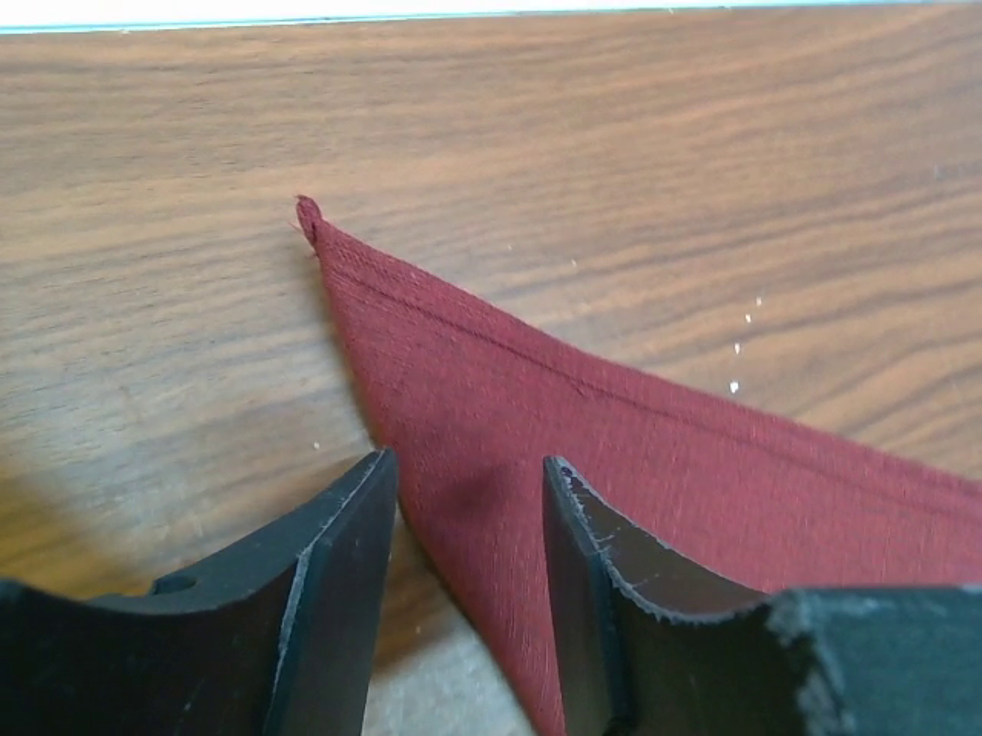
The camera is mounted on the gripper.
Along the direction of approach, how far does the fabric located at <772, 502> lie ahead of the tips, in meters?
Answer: About 0.022m.
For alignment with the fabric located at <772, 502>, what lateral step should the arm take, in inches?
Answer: 4.0in right.
